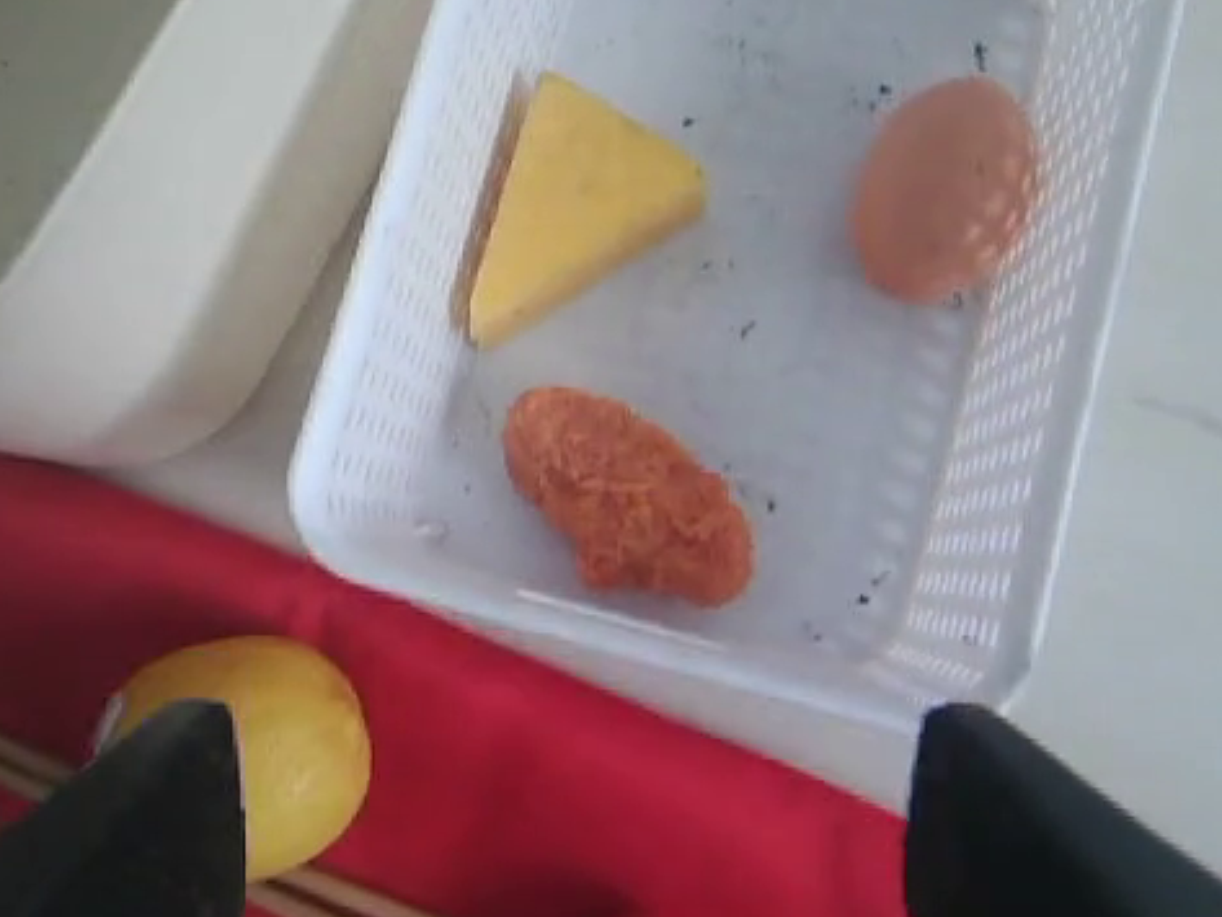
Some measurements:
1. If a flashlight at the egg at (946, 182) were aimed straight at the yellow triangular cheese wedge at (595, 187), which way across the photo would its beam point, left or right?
left
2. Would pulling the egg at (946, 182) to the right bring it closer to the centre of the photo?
no
